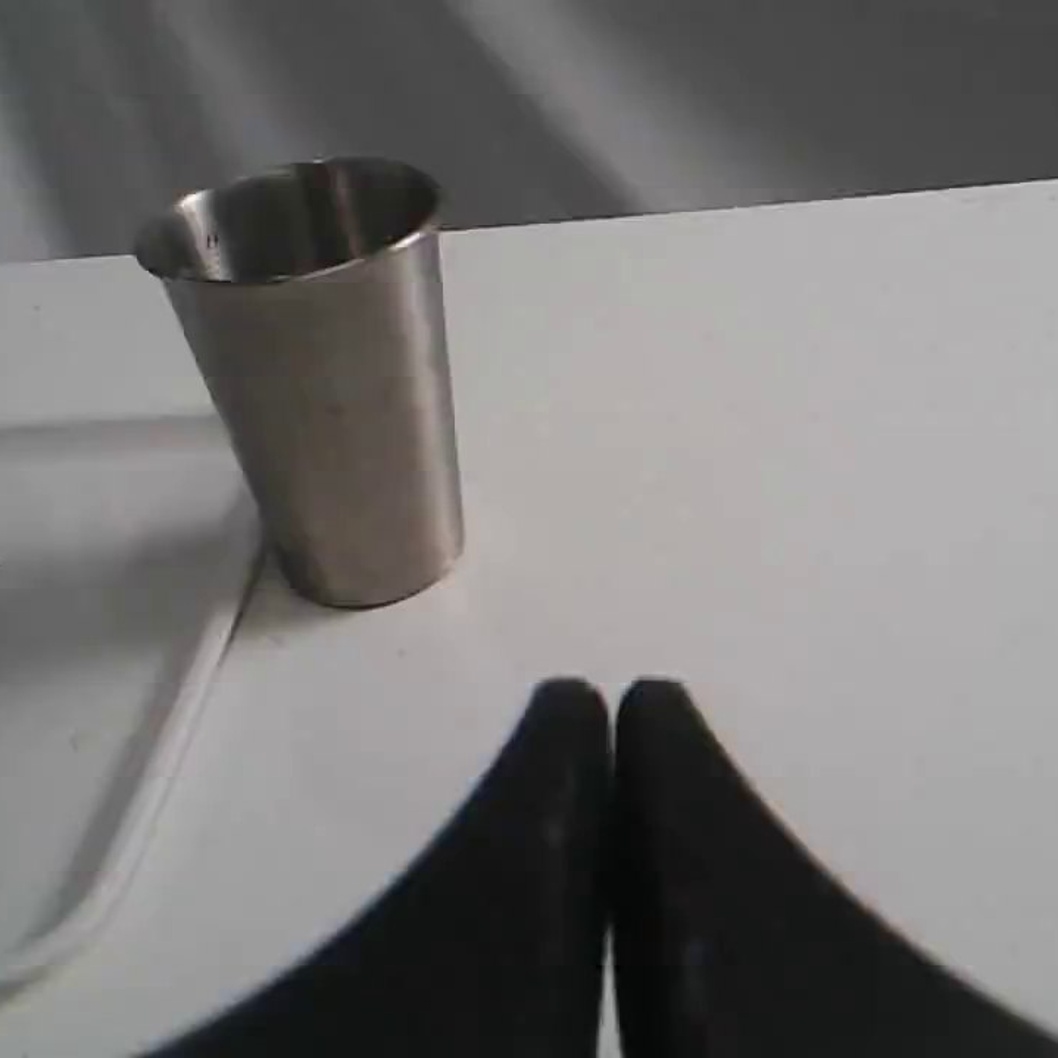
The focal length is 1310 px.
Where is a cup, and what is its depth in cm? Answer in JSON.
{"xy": [350, 328], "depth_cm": 36.3}
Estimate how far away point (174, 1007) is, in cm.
30.4
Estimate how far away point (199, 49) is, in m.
0.976
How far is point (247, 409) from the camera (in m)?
0.377
